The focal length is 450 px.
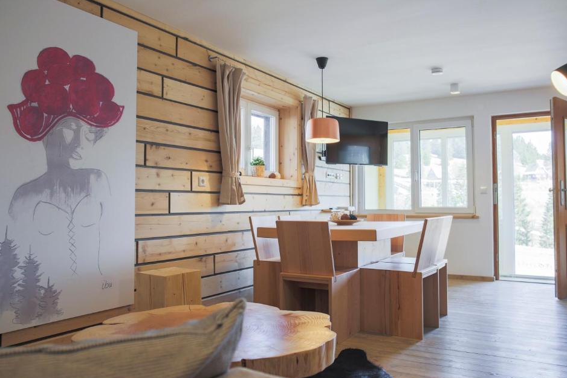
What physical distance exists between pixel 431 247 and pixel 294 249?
1116mm

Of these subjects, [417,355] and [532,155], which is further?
[532,155]

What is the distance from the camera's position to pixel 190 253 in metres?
3.69

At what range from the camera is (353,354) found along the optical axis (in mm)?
2862

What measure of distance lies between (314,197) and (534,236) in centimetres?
346

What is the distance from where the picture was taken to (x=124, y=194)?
3.10m

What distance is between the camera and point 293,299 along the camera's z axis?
3.29 m

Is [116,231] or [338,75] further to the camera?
[338,75]

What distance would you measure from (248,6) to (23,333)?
256cm

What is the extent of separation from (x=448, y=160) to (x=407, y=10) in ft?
10.7

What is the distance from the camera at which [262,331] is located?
1757mm

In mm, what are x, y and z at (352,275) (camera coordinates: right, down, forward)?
(501, 634, 3307)

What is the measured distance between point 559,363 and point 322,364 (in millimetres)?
1968

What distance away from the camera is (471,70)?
490 cm

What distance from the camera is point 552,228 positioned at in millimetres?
6453

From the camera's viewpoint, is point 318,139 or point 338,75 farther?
point 338,75

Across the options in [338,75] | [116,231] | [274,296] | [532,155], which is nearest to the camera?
[116,231]

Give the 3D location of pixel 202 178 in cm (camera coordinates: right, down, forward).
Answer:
(-69, -9, 383)

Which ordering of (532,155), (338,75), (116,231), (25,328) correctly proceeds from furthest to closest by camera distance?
(532,155) > (338,75) > (116,231) > (25,328)

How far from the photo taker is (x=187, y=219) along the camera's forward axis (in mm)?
3673

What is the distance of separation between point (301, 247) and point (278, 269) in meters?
0.57

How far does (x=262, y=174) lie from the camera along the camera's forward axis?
4728mm

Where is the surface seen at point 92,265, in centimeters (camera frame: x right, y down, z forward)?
(-122, 49, 288)
